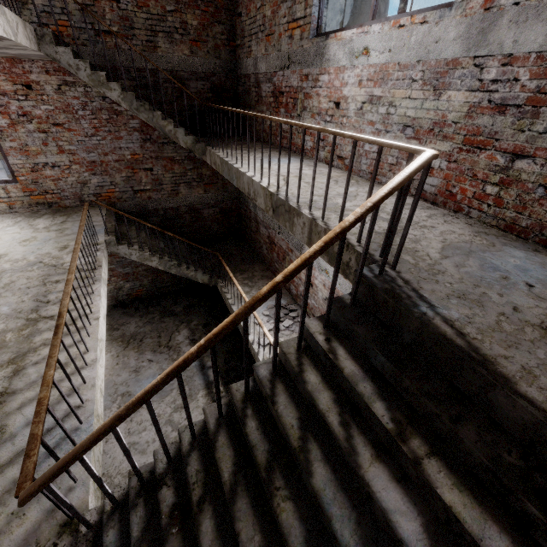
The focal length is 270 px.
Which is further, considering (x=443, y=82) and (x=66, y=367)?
(x=66, y=367)

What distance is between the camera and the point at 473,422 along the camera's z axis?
1.29 meters

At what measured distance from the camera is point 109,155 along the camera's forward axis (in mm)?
7227

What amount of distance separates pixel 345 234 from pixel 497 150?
2165mm

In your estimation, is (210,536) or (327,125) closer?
(210,536)

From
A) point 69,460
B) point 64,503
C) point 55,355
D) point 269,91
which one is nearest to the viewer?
point 69,460

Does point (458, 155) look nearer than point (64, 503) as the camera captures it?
No

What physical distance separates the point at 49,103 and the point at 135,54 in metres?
2.27

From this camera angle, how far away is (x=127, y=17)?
6.08m

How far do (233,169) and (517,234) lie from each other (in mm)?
3814

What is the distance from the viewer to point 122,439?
164 cm

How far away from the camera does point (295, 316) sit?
21.5ft

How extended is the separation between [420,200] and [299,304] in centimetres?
417

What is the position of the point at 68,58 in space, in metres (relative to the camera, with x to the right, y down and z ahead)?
(-3.28, -3.44, 4.38)

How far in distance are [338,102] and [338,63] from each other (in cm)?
50

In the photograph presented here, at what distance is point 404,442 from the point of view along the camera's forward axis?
1343 millimetres

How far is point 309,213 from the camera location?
287 cm

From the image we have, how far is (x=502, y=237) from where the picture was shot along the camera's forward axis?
256 cm

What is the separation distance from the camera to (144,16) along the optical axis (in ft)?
20.3

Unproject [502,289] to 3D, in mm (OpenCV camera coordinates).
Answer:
(1548, 107, 1845)

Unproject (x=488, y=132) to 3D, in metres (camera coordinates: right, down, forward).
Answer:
(2.04, -1.34, 2.60)

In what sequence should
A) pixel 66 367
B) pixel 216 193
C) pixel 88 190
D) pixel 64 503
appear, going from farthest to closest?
pixel 216 193
pixel 88 190
pixel 66 367
pixel 64 503

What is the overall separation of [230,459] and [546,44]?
3.86 m
